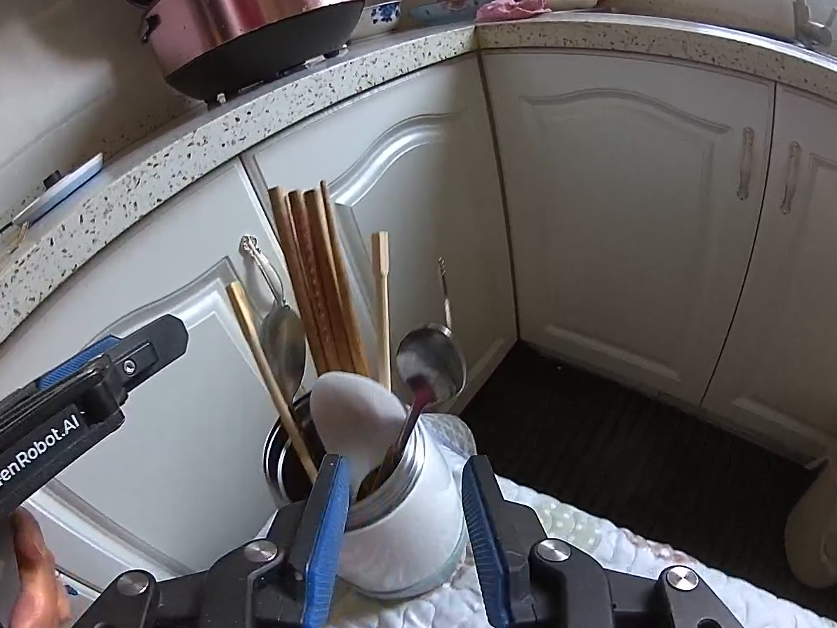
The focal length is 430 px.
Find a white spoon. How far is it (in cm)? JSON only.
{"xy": [356, 415], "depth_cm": 21.1}
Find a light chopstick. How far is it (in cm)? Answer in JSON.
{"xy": [264, 368], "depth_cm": 22.5}
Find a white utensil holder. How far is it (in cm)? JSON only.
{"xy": [409, 527], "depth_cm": 20.6}
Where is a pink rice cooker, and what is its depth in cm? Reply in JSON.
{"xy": [261, 2], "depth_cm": 34.7}
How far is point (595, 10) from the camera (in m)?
0.594
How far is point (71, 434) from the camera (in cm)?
9.7
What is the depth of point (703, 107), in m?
0.393
